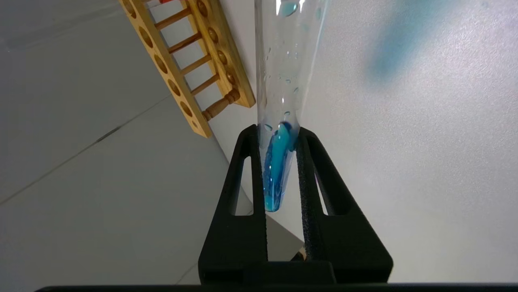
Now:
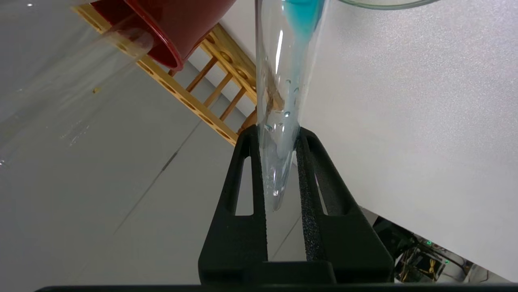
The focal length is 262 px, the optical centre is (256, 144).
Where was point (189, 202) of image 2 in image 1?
[115, 186]
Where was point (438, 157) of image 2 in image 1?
[384, 175]
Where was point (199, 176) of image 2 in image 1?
[136, 161]
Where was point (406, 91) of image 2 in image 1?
[378, 100]
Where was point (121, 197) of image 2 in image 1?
[34, 157]
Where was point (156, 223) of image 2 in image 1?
[68, 200]
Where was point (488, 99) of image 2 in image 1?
[445, 115]
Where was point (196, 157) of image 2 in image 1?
[140, 140]
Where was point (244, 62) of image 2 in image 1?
[229, 45]
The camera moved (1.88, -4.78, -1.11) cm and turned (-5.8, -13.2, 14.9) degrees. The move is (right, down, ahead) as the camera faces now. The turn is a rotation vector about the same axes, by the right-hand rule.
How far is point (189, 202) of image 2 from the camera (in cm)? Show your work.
In image 1: (115, 186)
Lens distortion: small
With the camera's turn undone = (115, 186) rotated by (5.8, 13.2, -14.9) degrees = (197, 181)
Disparity in y = 181 - 202 = -21 px
Pixels from centre = 181 - 144 = 37 px
Depth = (focal length · move down - pixels from centre · move ahead) / disparity = (262 · (-4.78) - 37 · (-1.11)) / (-21) = (-1252.36 - (-41.07)) / (-21) = -1211.29 / (-21) = 57.7 cm
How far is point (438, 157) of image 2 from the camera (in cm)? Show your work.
In image 1: (384, 175)
Lens distortion: small
With the camera's turn undone = (384, 175) rotated by (5.8, 13.2, -14.9) degrees = (470, 103)
Disparity in y = 103 - 157 = -54 px
Pixels from centre = 103 - 144 = -41 px
Depth = (focal length · move down - pixels from centre · move ahead) / disparity = (262 · (-4.78) - (-41) · (-1.11)) / (-54) = (-1252.36 - 45.51) / (-54) = -1297.87 / (-54) = 24.0 cm
